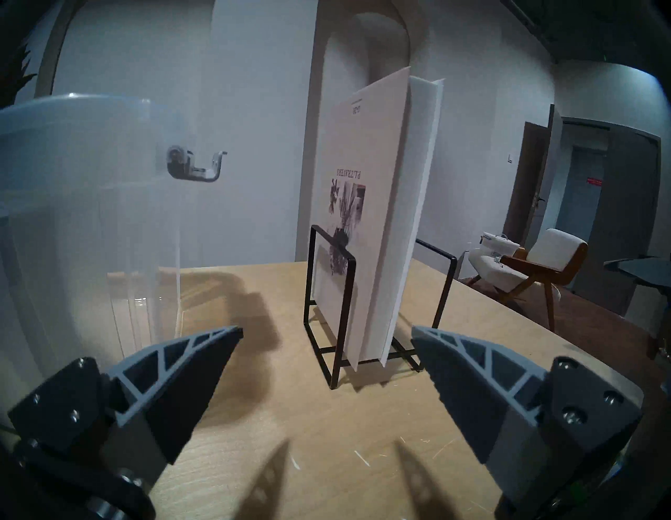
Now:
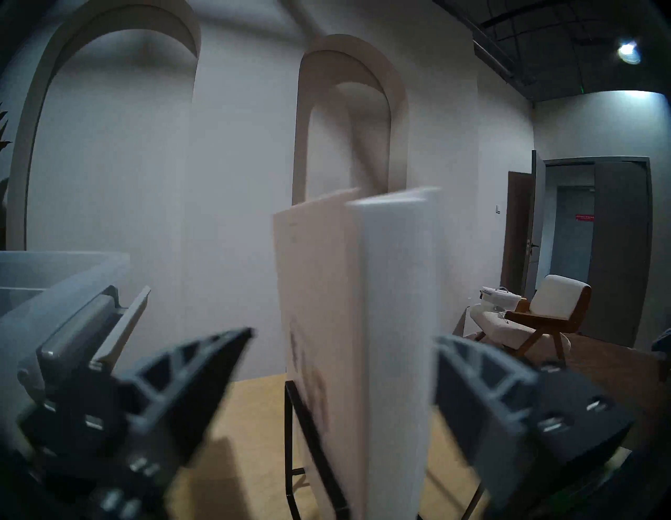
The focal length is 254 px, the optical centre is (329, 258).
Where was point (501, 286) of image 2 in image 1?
[502, 234]
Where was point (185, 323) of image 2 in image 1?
[203, 241]
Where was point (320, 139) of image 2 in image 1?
[335, 68]
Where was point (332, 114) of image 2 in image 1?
[349, 44]
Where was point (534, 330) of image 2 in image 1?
[526, 277]
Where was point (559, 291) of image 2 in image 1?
[556, 244]
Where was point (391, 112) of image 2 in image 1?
[410, 46]
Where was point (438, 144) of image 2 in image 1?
[456, 83]
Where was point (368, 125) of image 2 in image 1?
[386, 58]
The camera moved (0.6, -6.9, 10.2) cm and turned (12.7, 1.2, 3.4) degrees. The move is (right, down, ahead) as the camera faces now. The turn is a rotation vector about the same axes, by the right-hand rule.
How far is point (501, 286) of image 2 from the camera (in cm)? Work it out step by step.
In image 1: (502, 234)
Lens distortion: too large to triangulate
Depth by eye ≈ 277.9 cm
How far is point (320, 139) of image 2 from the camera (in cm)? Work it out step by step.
In image 1: (335, 68)
Lens distortion: too large to triangulate
Depth by eye ≈ 152.6 cm
